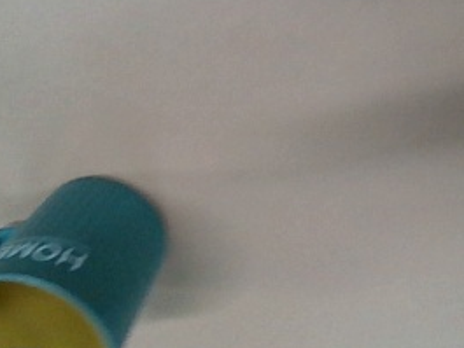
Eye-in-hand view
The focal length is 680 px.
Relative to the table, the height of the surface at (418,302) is 0.0cm.
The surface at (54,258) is 8.3cm above the table.
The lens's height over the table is 31.6cm.
